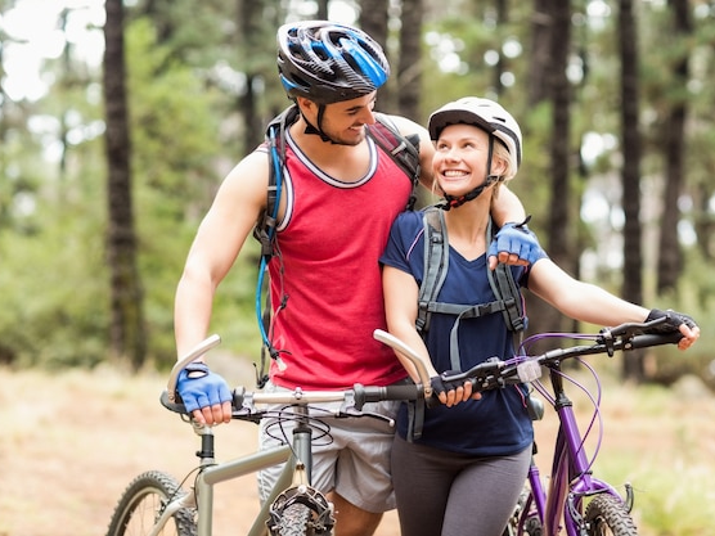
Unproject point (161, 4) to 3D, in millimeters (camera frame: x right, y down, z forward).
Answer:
(-5401, -7261, 29150)

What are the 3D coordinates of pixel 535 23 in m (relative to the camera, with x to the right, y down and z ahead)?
(3.98, -5.46, 23.58)

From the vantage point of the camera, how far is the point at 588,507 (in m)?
3.38

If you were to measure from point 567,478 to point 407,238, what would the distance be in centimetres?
101

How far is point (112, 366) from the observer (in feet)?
56.1

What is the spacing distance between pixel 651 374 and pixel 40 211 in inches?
531

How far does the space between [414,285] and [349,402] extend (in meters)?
0.57

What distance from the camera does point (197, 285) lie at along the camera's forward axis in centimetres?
365

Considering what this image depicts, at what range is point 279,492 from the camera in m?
3.55

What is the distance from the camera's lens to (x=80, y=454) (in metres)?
9.93

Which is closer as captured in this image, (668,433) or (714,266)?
(668,433)

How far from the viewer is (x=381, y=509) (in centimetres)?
413

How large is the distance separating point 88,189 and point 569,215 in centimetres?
970

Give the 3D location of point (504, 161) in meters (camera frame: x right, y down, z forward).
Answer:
(0.53, -0.38, 3.78)

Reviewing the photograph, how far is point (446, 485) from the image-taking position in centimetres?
385

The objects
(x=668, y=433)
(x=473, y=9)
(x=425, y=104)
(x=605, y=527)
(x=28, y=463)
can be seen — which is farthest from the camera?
(x=473, y=9)

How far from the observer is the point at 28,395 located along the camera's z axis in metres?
13.4

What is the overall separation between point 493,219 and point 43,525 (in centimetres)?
448

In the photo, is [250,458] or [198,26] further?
[198,26]

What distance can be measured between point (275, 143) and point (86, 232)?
17485mm

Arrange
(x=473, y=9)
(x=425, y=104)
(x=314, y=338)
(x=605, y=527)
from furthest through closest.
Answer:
1. (x=473, y=9)
2. (x=425, y=104)
3. (x=314, y=338)
4. (x=605, y=527)

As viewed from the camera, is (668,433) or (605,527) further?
(668,433)

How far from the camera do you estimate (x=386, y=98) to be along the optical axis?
1256 centimetres
